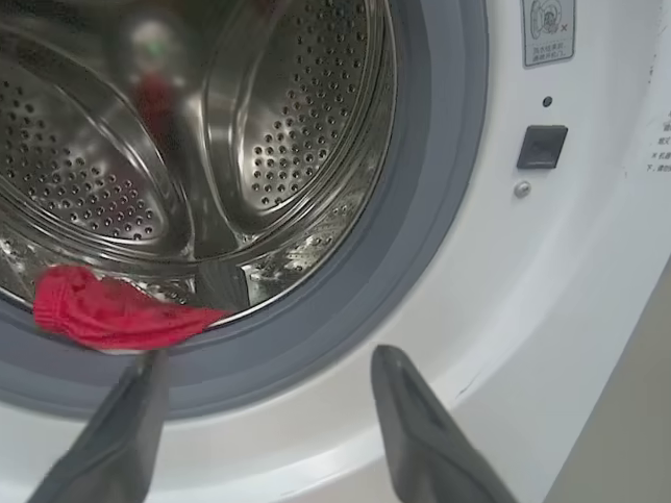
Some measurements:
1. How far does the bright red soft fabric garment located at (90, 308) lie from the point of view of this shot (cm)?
The camera is 32.4 centimeters from the bright red soft fabric garment located at (90, 308).
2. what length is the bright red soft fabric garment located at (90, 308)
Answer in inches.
3.9 inches or so.
